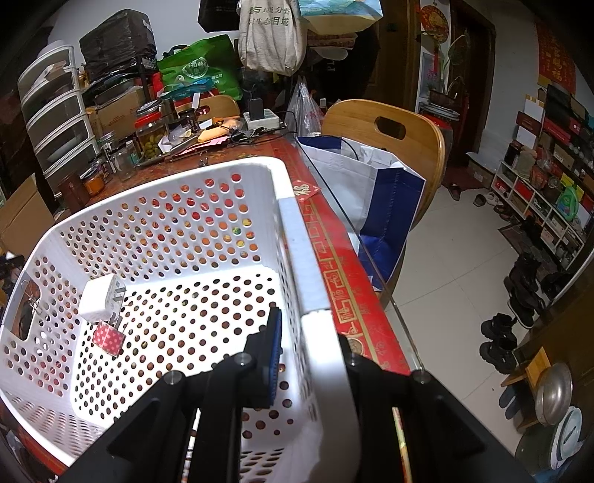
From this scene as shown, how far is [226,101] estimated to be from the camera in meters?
0.926

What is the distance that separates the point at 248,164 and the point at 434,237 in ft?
5.294

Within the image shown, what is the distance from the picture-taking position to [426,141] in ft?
1.381

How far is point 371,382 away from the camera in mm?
69

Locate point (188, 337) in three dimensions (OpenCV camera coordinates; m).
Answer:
(-0.111, 0.086, 0.209)

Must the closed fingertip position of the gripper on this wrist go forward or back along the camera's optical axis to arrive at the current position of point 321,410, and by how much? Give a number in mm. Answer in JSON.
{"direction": "back", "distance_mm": 64}

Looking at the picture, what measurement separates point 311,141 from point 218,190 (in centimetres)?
48.9

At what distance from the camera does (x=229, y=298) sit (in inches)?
9.31

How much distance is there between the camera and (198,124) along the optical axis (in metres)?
0.654

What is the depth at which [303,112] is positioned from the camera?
2.557 feet

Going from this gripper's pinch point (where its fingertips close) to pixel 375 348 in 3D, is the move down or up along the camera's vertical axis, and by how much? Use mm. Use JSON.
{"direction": "down", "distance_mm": 58}

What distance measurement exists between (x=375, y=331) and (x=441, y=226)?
1.662 m

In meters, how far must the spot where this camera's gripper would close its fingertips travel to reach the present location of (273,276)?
0.126

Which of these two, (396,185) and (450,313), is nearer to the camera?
(396,185)

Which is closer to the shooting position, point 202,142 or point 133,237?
point 133,237

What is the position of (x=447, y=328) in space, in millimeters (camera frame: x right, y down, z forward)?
(822, 397, 979)

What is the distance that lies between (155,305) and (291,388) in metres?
0.184

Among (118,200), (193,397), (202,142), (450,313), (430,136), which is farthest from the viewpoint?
(450,313)

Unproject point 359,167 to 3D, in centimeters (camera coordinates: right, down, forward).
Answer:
(14.9, -19.9, 47.7)

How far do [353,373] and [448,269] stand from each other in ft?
4.927

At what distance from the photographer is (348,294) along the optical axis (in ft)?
0.830

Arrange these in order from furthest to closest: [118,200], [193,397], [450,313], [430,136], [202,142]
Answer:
[450,313], [202,142], [430,136], [118,200], [193,397]

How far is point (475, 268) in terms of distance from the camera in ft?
3.945

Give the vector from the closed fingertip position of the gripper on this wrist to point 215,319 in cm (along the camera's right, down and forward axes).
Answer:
(-8.5, 3.2, 9.5)

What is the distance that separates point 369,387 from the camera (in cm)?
6.7

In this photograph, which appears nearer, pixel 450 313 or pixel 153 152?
pixel 153 152

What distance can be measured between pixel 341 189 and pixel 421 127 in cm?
26.5
